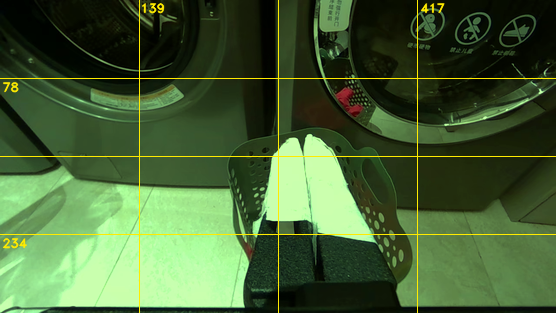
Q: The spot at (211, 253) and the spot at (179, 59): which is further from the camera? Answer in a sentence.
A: As for the spot at (211, 253) and the spot at (179, 59), the farther away is the spot at (211, 253).
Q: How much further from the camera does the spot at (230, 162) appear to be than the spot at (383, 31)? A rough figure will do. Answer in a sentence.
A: How much farther the spot at (230, 162) is than the spot at (383, 31) from the camera: 11cm.
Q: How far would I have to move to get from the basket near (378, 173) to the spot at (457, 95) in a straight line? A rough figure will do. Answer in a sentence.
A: Measured point to point, the basket near (378, 173) and the spot at (457, 95) are 23cm apart.
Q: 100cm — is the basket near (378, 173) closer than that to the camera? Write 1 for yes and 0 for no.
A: 1
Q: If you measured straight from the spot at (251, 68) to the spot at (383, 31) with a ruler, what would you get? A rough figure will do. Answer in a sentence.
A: The Euclidean distance from the spot at (251, 68) to the spot at (383, 31) measures 27cm.
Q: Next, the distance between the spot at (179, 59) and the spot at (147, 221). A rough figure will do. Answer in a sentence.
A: The distance from the spot at (179, 59) to the spot at (147, 221) is 48cm.
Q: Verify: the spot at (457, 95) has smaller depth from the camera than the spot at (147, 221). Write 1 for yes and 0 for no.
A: 1
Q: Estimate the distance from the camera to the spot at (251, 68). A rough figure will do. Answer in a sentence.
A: The camera sees the spot at (251, 68) at a depth of 61cm.
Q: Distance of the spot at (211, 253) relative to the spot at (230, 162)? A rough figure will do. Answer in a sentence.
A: Between the spot at (230, 162) and the spot at (211, 253), the distance is 31cm.
